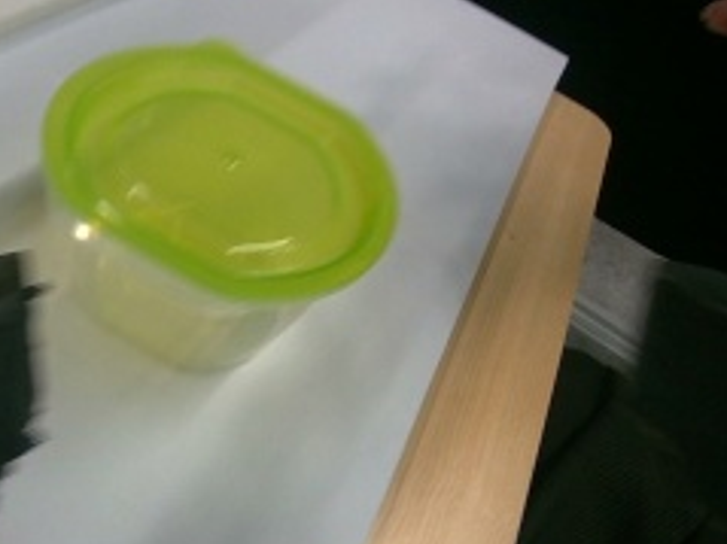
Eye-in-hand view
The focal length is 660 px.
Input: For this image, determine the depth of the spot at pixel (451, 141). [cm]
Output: 36.9 centimeters
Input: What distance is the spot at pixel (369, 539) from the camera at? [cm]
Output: 21.8 centimeters
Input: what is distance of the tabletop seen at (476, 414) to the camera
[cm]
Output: 27.2 centimeters
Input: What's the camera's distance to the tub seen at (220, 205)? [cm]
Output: 17.7 centimeters
